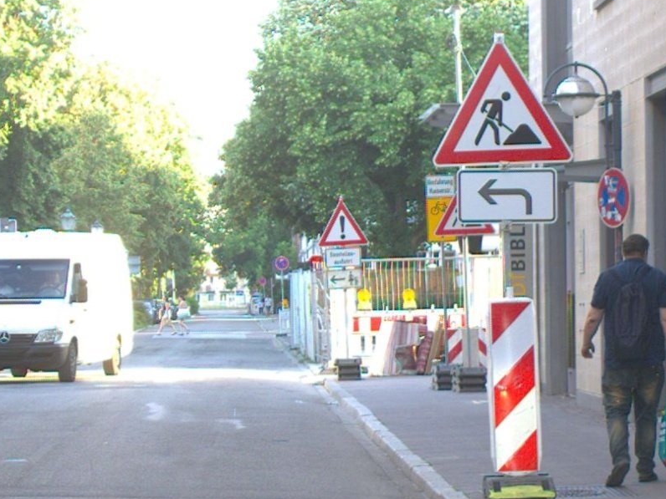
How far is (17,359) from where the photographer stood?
45261mm

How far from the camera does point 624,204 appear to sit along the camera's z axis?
1149 inches

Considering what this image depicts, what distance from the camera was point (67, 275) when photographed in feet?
156

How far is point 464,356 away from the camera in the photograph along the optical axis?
4784cm

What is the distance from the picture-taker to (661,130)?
28.8 m
